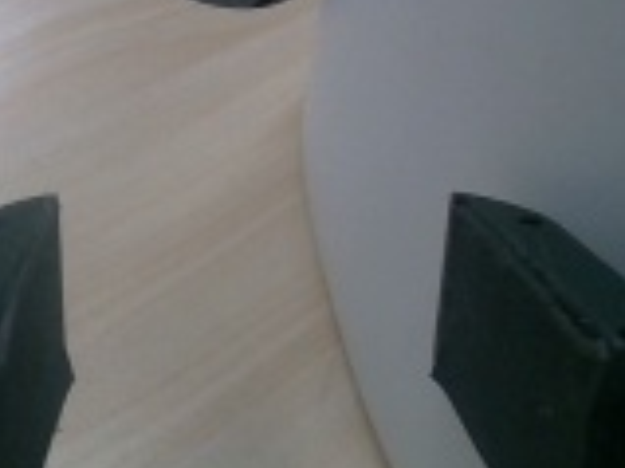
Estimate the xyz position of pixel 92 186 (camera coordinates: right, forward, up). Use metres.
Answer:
(-0.051, 0.193, 0.011)

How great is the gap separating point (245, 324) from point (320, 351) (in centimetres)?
1.6

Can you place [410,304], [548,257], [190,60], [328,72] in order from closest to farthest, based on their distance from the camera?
[548,257], [410,304], [328,72], [190,60]

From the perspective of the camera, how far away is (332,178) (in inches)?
7.05

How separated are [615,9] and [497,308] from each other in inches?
1.21

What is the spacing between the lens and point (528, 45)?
0.096 m

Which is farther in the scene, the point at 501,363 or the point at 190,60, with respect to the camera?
the point at 190,60

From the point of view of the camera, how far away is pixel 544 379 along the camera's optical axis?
0.082 m

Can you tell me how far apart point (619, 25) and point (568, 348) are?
0.103 ft

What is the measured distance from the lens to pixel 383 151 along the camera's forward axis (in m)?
0.147

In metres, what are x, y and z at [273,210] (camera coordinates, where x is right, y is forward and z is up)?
(-0.010, 0.200, 0.006)

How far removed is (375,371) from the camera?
168 mm

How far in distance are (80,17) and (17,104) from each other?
0.038 metres

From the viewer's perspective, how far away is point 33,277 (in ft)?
0.284

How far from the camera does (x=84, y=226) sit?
0.611ft

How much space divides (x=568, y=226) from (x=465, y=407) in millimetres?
22

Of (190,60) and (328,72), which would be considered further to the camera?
(190,60)

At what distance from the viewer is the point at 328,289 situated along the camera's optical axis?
18.8cm

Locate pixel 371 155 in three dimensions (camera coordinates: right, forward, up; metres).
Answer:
(0.010, 0.154, 0.014)

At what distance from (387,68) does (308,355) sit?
65 mm

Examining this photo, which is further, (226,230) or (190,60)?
(190,60)

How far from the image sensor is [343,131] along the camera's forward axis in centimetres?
17.0

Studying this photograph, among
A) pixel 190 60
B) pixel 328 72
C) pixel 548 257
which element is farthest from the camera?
pixel 190 60
